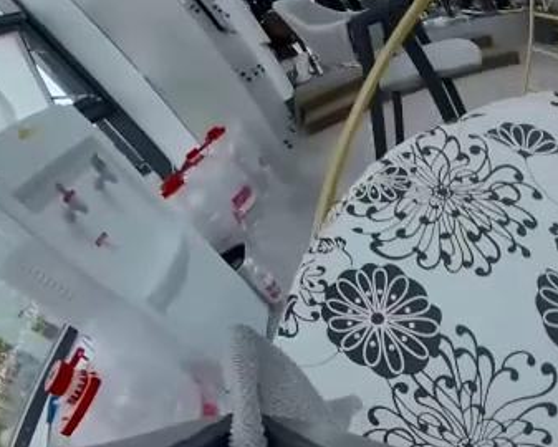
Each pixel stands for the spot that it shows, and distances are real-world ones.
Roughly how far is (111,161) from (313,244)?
0.495 meters

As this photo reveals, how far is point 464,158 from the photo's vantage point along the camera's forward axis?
0.216 meters

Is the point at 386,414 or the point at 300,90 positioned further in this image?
the point at 300,90

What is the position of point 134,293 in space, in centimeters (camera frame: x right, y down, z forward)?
(-27.1, 12.2, 41.2)

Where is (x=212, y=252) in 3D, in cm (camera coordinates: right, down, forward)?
(-18.5, 7.7, 68.4)

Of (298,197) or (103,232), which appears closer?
(103,232)

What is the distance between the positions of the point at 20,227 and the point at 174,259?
0.298 metres

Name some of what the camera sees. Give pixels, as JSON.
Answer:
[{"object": "round seat", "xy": [555, 247]}]

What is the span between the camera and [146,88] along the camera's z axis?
1.312 meters

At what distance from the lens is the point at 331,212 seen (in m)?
0.253

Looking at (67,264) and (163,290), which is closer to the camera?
(67,264)

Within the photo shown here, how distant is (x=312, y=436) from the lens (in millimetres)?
66

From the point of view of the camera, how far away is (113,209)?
0.464 meters

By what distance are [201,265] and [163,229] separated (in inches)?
5.22

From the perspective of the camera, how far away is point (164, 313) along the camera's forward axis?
448 millimetres

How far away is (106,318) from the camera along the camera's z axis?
416mm

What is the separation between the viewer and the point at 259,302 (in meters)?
0.797

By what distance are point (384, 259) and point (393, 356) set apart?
7.8 cm
